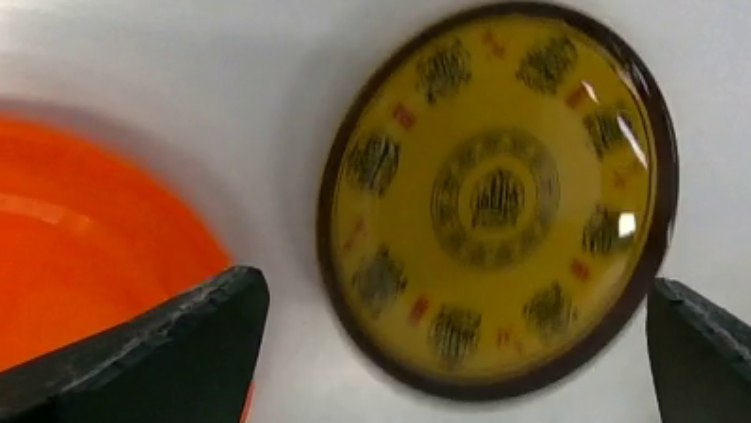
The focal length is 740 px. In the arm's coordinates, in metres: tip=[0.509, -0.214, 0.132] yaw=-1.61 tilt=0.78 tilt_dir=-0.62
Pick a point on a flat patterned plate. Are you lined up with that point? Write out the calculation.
Flat patterned plate: pixel (499, 203)
Spot straight below the gripper: (299, 177)
Error right in the picture ≈ 0.074 m
Error up in the picture ≈ -0.015 m
Picture right, in the arm's axes = (cos(yaw), sin(yaw)) = (cos(-1.61), sin(-1.61)) = (-0.039, -0.999)
Picture up, in the arm's axes = (-sin(yaw), cos(yaw)) = (0.999, -0.039)
Move = error right * picture right + error up * picture up = 0.074 * (-0.039, -0.999) + (-0.015) * (0.999, -0.039) = (-0.018, -0.073) m
Goal = tip + move = (0.509, -0.214) + (-0.018, -0.073) = (0.491, -0.287) m
Length of the move = sqrt((-0.018)^2 + (-0.073)^2) = 0.075 m
Lined up (within 0.02 m)? 0.075 >= 0.02, so no
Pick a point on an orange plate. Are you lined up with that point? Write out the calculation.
Orange plate: pixel (10, 238)
Spot straight below the gripper: (299, 177)
Error right in the picture ≈ -0.085 m
Error up in the picture ≈ -0.008 m
Picture right, in the arm's axes = (cos(yaw), sin(yaw)) = (cos(-1.61), sin(-1.61)) = (-0.039, -0.999)
Picture up, in the arm's axes = (-sin(yaw), cos(yaw)) = (0.999, -0.039)
Move = error right * picture right + error up * picture up = -0.085 * (-0.039, -0.999) + (-0.008) * (0.999, -0.039) = (-0.005, 0.085) m
Goal = tip + move = (0.509, -0.214) + (-0.005, 0.085) = (0.504, -0.129) m
Length of the move = sqrt((-0.005)^2 + 0.085^2) = 0.085 m
Lined up (within 0.02 m)? 0.085 >= 0.02, so no
